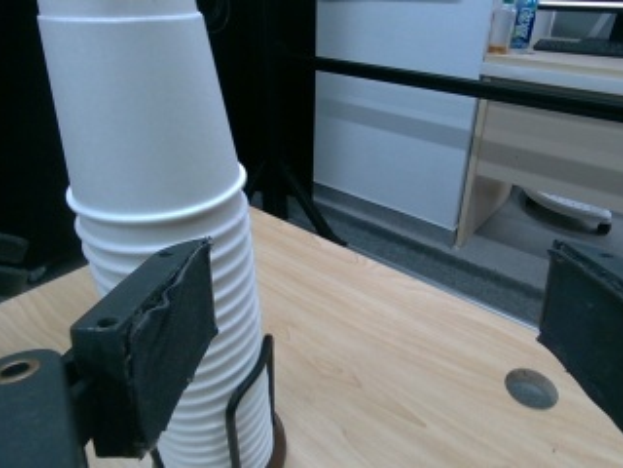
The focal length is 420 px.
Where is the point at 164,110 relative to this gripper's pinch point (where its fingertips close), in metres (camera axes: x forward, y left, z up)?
(0.066, 0.077, 0.059)

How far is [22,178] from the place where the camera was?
1.224 m

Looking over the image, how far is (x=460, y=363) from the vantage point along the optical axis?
42.9 centimetres

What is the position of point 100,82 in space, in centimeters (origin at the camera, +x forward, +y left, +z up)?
(16.8, 8.1, 5.8)

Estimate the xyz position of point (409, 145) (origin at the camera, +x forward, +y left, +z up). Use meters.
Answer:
(1.587, -0.377, 0.337)

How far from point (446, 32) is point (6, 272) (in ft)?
4.586

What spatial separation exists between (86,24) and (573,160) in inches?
58.29

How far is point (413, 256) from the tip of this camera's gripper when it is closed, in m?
1.548

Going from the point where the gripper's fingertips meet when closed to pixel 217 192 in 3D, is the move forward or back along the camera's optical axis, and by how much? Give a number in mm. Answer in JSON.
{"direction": "forward", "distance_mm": 92}

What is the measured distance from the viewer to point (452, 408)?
0.384 m

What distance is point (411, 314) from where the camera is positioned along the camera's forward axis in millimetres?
495

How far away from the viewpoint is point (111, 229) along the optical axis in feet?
0.644

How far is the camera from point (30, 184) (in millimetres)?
1244

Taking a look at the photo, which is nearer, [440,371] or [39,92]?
[440,371]

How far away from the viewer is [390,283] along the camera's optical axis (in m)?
0.546

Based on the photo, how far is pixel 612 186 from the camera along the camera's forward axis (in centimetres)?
125.7

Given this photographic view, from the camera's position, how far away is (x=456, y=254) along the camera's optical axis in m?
1.609

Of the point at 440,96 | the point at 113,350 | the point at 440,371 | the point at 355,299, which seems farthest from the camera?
the point at 440,96

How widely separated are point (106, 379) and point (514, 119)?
5.041 ft

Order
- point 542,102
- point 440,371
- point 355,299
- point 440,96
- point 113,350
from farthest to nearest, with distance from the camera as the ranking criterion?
point 440,96
point 542,102
point 355,299
point 440,371
point 113,350

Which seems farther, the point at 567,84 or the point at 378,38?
the point at 378,38

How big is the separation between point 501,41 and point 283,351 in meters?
1.309

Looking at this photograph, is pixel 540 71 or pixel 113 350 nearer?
pixel 113 350

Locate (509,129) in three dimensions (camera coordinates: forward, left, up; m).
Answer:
(1.392, -0.674, 0.355)

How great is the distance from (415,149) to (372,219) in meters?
0.380

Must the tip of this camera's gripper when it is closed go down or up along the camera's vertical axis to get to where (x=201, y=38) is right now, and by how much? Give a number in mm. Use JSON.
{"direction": "up", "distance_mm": 93}

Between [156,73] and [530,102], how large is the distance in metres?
1.068
